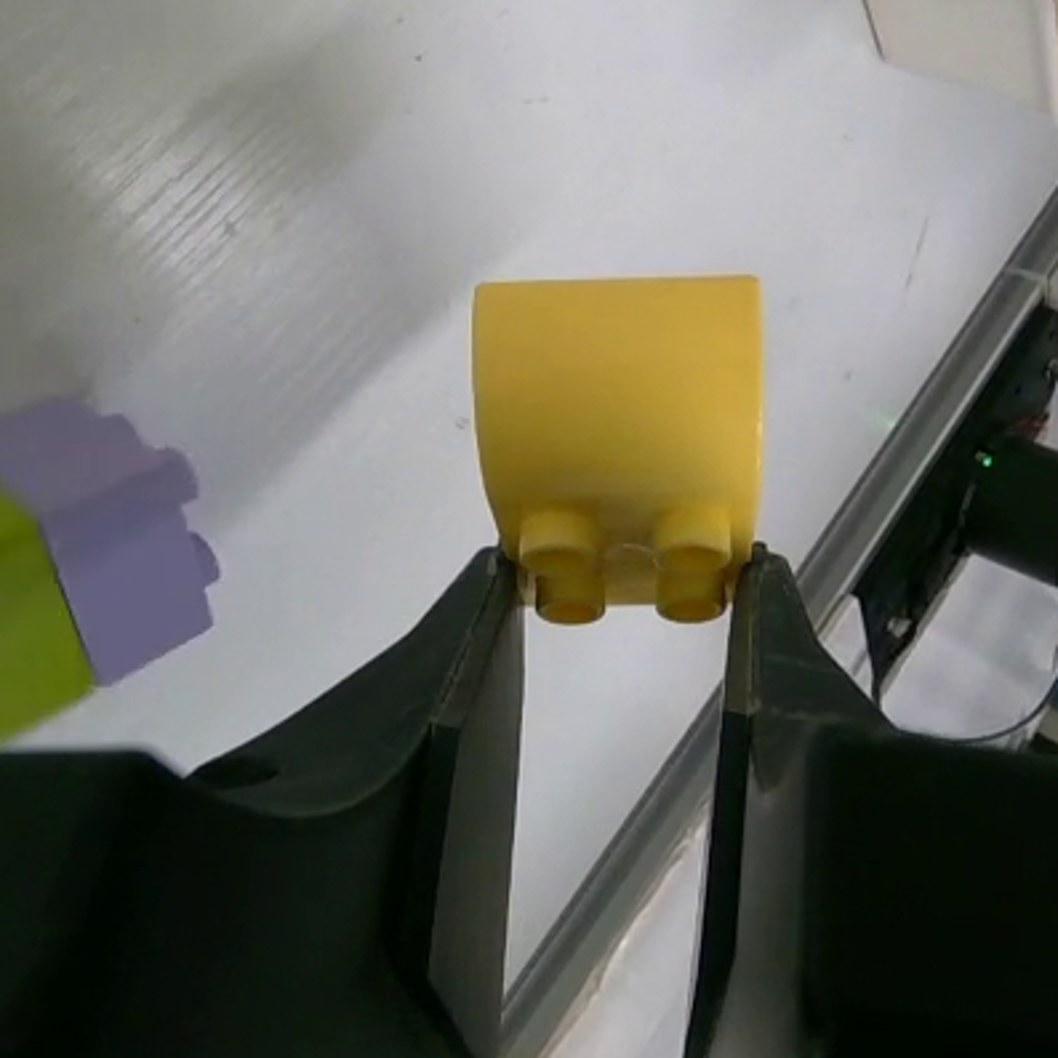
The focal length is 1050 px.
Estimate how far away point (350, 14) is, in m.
0.18
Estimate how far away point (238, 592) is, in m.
0.20
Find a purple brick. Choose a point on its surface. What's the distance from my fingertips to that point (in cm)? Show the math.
Where the fingertips would meet: at (591, 583), depth ≈ 14.9 cm
Purple brick: at (105, 494), depth ≈ 14.4 cm
Forward = object depth - fingertip depth = 14.4 - 14.9 = -0.5 cm
Right of the fingertips ≈ -6.7 cm
Down from the fingertips ≈ -1.3 cm
Total distance = sqrt(forward^2 + right^2 + down^2) = sqrt((-0.5)^2 + (-6.7)^2 + (-1.3)^2) = 6.8 cm
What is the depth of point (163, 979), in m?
0.05
